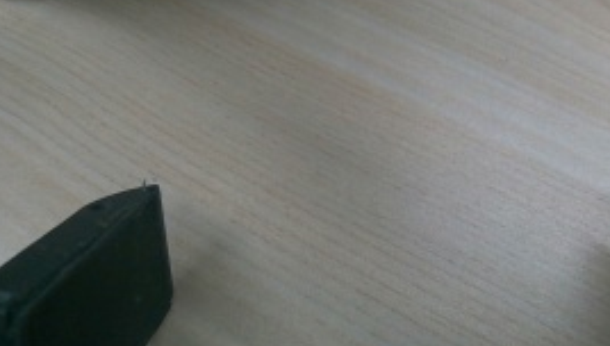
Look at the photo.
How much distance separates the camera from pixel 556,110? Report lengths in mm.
111 millimeters

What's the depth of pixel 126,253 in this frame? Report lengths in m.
0.072 meters

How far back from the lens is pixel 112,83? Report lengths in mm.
127 millimeters

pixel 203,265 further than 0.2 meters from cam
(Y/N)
N

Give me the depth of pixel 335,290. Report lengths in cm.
9.8 centimeters

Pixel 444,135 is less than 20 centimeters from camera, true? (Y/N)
Y

